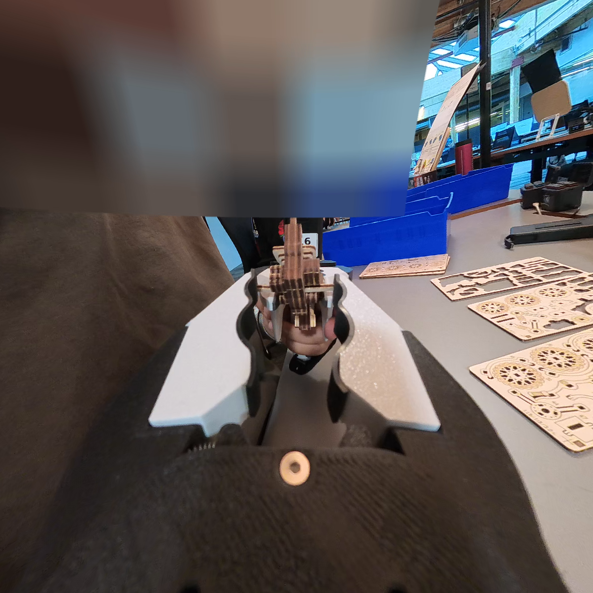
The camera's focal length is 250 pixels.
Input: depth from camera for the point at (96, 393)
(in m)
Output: Around 0.161 metres
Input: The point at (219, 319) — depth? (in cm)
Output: Around 9.6 centimetres
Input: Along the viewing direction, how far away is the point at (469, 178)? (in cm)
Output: Around 77.9 centimetres
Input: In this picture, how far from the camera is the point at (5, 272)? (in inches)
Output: Around 5.6 inches
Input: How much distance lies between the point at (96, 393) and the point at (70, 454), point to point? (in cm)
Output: Around 3.4 centimetres
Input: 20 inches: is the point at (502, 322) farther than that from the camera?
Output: No
